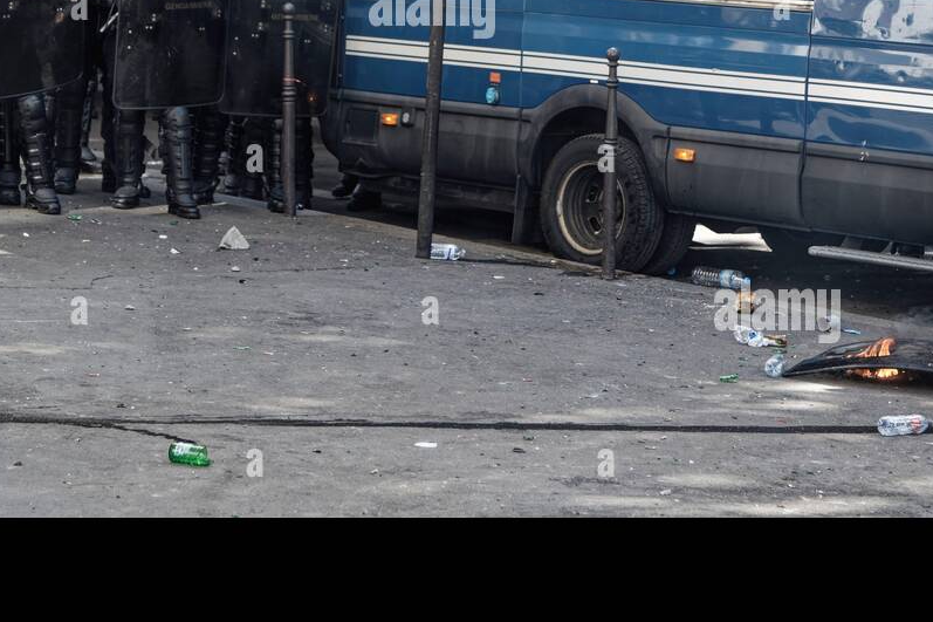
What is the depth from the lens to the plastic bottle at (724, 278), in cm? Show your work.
Edge pixels: (691, 274), (750, 283)
True size parallel to the image plane ≈ 29.9 cm
Apparent size = √((750 − 691)² + (283 − 274)²) = 60 px
Focal length ≈ 2180 px
Distance from the camera = focal length × true size ÷ apparent size = 2180 × 29.9 ÷ 60 = 1086.4 cm
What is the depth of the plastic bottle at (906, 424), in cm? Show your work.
Edge pixels: (876, 426), (931, 424)
True size parallel to the image plane ≈ 19.1 cm
Apparent size = √((931 − 876)² + (426 − 424)²) = 55 px
Distance from the camera = focal length × true size ÷ apparent size = 2180 × 19.1 ÷ 55 = 757.1 cm
